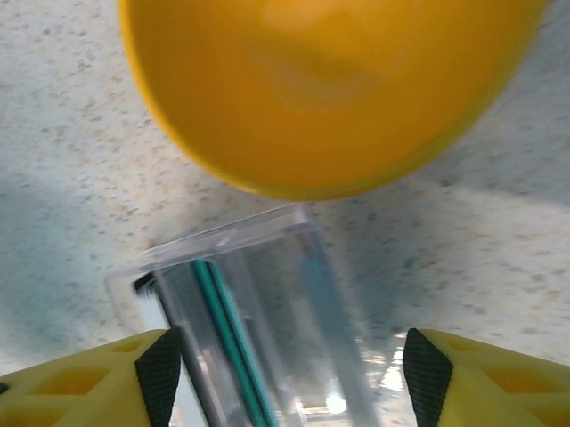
Q1. How much distance lies between the point at (232, 104) and the point at (196, 21), point to point?
[1] 16 millimeters
[2] 29 millimeters
A1. 2

Q2. Please report how much more distance separates the camera from the point at (450, 302) than from the point at (186, 19).
[1] 69 millimeters
[2] 32 millimeters
A2. 2

Q3. From the camera's point of view, is the point at (147, 300) or the point at (289, 178) farther away?
[1] the point at (289, 178)
[2] the point at (147, 300)
A3. 2

Q4. Is the distance from the camera to the point at (408, 192) smaller than the distance from the camera to the point at (196, 21)?
[1] No
[2] Yes
A4. 1

Q5. i need the depth for the point at (232, 104)
[1] 123 millimeters
[2] 82 millimeters
A5. 1

Q6. Tell me how far it is between the point at (450, 302) and the point at (186, 19).
[1] 277 millimeters
[2] 148 millimeters
[3] 519 millimeters
A6. 2

